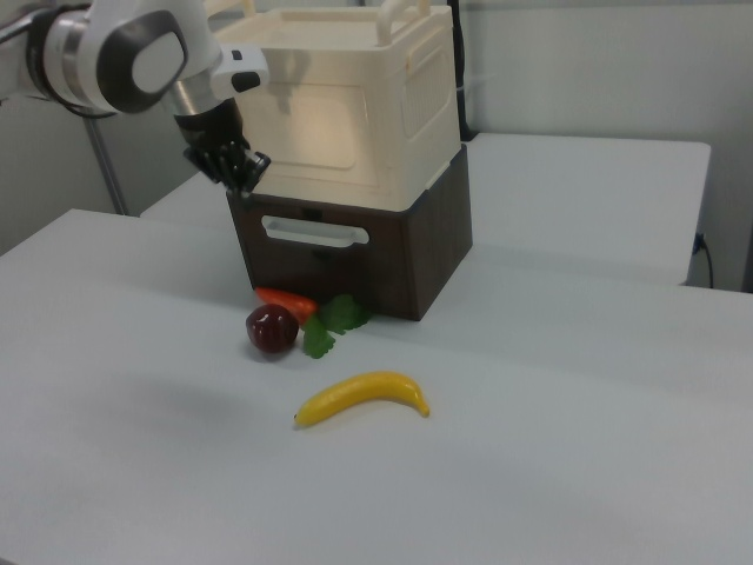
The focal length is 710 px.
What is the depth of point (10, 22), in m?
0.731
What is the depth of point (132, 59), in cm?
68.7
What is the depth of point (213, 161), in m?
0.915
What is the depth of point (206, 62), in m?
0.792
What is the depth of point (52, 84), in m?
0.723
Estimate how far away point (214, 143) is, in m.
0.863
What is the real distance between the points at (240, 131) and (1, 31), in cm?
27.3
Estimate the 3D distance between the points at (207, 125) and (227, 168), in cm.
8.1
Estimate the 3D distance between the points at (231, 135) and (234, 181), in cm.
8.4
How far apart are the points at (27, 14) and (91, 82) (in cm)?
12.2
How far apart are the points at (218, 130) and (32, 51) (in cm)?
21.3
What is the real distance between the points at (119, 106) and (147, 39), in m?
0.071
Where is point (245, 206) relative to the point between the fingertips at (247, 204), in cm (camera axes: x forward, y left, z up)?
-1.4, 0.1, -0.5
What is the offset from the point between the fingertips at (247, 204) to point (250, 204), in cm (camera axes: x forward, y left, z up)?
-1.7, -0.6, -0.2
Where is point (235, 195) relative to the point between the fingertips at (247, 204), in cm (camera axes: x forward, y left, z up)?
-2.3, 1.2, 0.9
